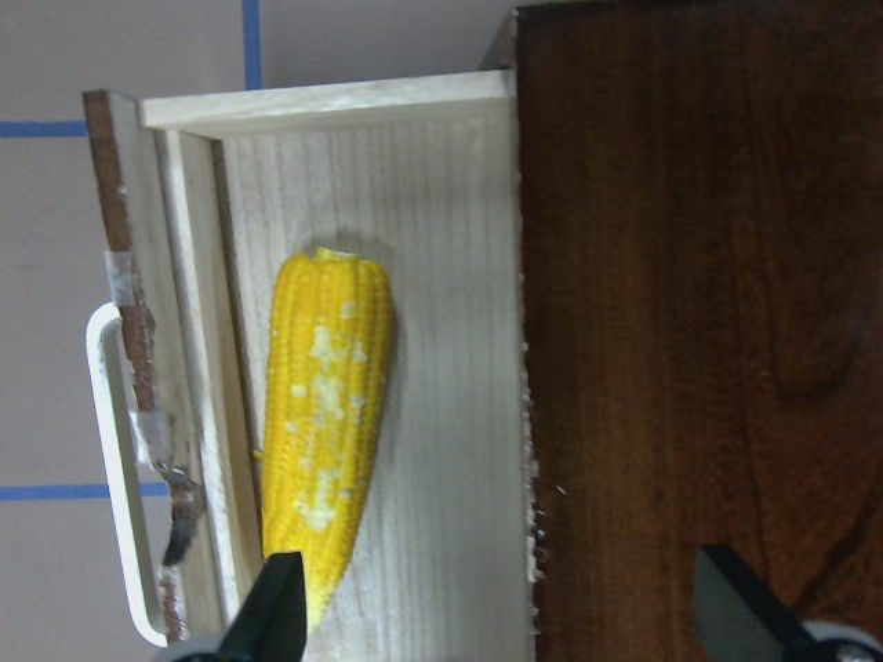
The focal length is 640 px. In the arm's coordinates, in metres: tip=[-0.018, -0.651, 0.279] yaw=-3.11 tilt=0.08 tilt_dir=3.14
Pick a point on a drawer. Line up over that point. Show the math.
Drawer: at (388, 171)
Where the gripper would land: (446, 411)
Offset right in the picture ~ -0.025 m
Offset up in the picture ~ 0.117 m
Picture right, in the arm's axes = (cos(yaw), sin(yaw)) = (cos(-3.11), sin(-3.11)) = (-1.000, -0.032)
Picture up, in the arm's axes = (-sin(yaw), cos(yaw)) = (0.032, -1.000)
Move = offset right * picture right + offset up * picture up = -0.025 * (-1.000, -0.032) + 0.117 * (0.032, -1.000) = (0.029, -0.116) m
Target = tip + move = (-0.018, -0.651) + (0.029, -0.116) = (0.011, -0.767) m
Length of the move = sqrt(0.029**2 + (-0.116)**2) = 0.120 m
Lined up before moving (within 0.02 m)? 0.120 >= 0.02, so no
